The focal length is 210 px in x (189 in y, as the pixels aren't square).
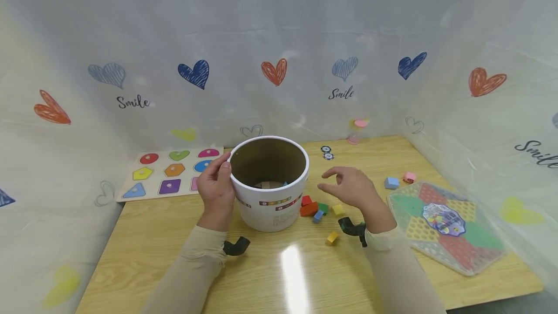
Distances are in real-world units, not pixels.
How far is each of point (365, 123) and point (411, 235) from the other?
0.416 metres

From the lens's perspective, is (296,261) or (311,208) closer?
(296,261)

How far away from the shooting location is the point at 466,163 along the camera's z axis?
0.607 meters

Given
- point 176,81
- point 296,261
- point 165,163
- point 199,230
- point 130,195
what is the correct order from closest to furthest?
point 199,230 < point 296,261 < point 176,81 < point 130,195 < point 165,163

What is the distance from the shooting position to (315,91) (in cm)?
62.8

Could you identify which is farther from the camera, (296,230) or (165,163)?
(165,163)

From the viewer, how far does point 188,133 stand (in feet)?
2.283

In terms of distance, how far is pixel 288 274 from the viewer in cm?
46.8

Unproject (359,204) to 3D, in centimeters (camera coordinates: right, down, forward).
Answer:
(15.5, 10.6, 41.3)

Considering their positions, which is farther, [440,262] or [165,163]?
[165,163]

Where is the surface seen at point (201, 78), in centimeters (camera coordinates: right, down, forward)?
(-21.1, -23.0, 54.5)

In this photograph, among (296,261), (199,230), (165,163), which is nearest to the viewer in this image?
(199,230)

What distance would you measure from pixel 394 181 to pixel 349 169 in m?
0.260

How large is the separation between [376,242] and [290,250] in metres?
0.210

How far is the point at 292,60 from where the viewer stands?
1.811ft

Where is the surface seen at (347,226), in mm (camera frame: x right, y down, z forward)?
(142, 167, 447)

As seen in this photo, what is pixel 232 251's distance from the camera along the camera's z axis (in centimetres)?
42.4

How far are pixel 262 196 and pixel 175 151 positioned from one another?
1.615 ft

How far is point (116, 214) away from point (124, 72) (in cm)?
42.1

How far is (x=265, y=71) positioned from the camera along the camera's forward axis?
0.550m

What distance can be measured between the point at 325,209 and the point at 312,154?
0.880ft

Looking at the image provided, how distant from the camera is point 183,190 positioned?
0.626 m

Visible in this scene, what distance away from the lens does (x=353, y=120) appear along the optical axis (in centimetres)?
73.3
